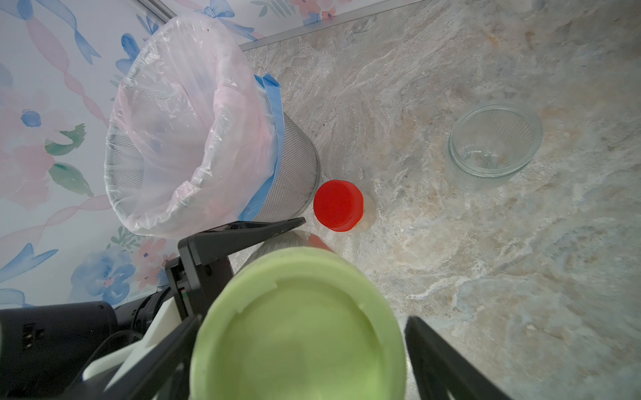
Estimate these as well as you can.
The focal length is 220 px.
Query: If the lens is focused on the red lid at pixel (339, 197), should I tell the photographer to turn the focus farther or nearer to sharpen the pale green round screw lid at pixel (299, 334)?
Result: nearer
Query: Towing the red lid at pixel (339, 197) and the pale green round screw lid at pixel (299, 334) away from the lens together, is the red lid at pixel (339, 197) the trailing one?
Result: no
